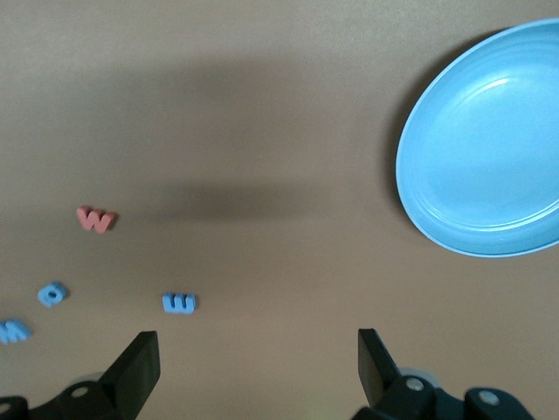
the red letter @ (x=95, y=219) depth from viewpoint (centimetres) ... 34.8
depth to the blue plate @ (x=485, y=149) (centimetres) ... 29.1
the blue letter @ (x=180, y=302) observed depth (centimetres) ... 38.9
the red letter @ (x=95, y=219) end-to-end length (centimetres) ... 3.7
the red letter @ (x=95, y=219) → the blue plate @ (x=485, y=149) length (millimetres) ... 379
